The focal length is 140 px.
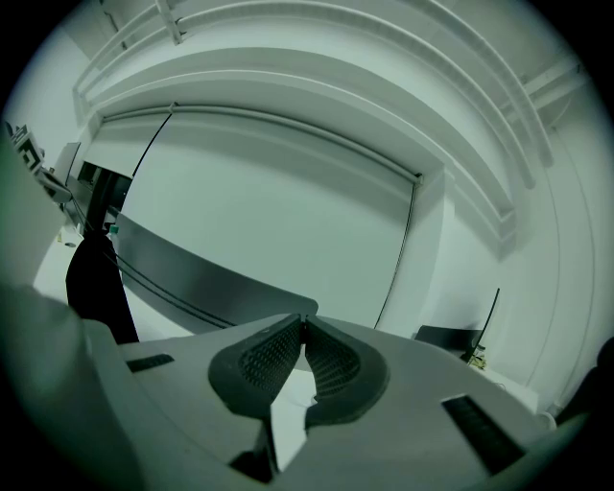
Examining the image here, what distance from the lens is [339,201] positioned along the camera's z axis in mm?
659

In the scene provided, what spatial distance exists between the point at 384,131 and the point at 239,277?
857 mm

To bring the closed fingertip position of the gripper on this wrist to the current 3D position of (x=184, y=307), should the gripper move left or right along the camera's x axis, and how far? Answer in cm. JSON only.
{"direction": "left", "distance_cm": 34.5}

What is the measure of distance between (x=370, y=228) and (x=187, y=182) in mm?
965

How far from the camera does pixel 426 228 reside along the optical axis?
57.6cm

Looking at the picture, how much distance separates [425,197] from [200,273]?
102.7 cm

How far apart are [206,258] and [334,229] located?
0.603 m

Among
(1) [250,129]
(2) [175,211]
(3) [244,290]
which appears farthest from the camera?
(1) [250,129]

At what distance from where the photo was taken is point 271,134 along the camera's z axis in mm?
648

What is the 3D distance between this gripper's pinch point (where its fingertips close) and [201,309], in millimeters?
387

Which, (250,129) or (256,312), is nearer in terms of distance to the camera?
(256,312)

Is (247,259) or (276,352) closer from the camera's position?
(276,352)

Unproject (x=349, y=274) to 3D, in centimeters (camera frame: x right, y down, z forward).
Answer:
(20.5, 14.3, 64.6)

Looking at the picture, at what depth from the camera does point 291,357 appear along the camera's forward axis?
0.090 meters

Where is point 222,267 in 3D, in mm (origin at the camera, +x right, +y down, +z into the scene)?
(-218, 61, 347)

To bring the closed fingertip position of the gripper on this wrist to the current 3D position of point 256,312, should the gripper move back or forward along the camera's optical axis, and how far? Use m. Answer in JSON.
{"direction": "forward", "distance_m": 0.244}

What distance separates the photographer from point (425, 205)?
61.4 centimetres

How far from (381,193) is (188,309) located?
0.935 m

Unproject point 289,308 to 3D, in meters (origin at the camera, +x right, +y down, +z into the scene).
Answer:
(-0.042, 0.169, 0.359)

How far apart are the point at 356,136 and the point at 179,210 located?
0.987 meters

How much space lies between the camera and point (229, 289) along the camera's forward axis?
34.6 centimetres

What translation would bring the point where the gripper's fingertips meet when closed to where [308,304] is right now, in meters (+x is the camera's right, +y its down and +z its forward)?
(0.015, 0.107, 0.258)

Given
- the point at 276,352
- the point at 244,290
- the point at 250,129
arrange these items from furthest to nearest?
the point at 250,129
the point at 244,290
the point at 276,352

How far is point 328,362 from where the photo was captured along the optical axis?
7.4 centimetres

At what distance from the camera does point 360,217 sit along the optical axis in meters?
0.665

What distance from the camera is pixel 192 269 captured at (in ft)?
1.105

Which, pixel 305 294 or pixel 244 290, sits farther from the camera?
pixel 305 294
